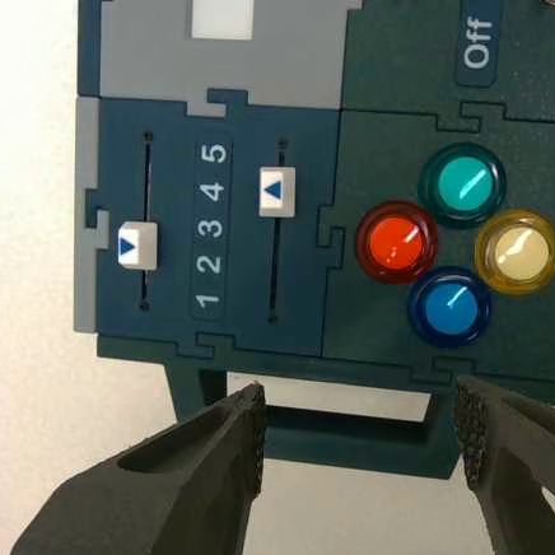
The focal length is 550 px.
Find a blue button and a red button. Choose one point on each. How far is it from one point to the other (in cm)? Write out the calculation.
Blue button: pixel (449, 307), depth ≈ 20.9 cm
Red button: pixel (395, 241), depth ≈ 20.8 cm
Difference across the image ≈ 3.3 cm
Depth difference = 20.9 - 20.8 = 0.1 cm
Total distance = sqrt(difference across the image^2 + depth difference^2) = sqrt(3.3^2 + 0.1^2) = 3.3 cm
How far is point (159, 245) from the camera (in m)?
0.227
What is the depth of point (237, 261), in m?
0.225
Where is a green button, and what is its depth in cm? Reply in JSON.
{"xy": [463, 183], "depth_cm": 20.2}
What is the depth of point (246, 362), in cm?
23.1
